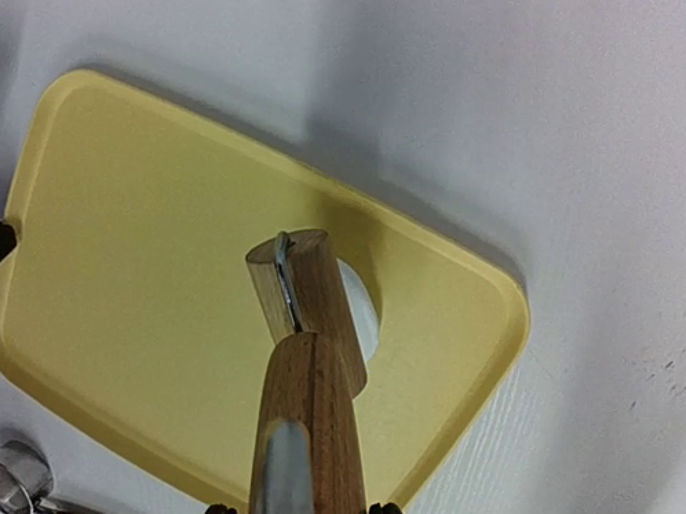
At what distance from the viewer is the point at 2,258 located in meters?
0.248

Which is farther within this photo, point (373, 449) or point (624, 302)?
point (373, 449)

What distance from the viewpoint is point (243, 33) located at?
22.8cm

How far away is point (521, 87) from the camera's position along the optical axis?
22.1cm

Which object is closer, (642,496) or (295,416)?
(295,416)

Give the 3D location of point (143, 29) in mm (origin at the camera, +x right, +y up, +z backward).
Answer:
(-109, 130, -231)

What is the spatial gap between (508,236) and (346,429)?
6.51 inches

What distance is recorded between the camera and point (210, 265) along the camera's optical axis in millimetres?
253

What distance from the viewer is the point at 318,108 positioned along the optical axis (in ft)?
0.763

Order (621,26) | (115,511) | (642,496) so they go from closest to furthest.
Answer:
(621,26) → (642,496) → (115,511)

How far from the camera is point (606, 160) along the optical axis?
0.734ft

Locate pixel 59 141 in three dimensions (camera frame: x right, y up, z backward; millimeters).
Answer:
(-169, 72, -247)

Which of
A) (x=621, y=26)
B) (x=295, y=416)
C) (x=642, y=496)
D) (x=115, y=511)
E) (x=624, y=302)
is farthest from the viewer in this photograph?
(x=115, y=511)

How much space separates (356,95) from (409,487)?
0.744 feet

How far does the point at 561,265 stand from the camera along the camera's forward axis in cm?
23.7

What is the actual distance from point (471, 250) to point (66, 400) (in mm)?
280

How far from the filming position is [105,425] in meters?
0.281

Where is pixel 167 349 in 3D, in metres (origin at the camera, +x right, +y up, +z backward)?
(-0.104, -0.055, -0.266)

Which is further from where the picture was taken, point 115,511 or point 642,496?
point 115,511

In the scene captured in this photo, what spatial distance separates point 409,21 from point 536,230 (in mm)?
125

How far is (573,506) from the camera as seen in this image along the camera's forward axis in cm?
26.5

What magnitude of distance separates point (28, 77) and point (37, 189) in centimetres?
7.4

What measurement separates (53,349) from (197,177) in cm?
16.0
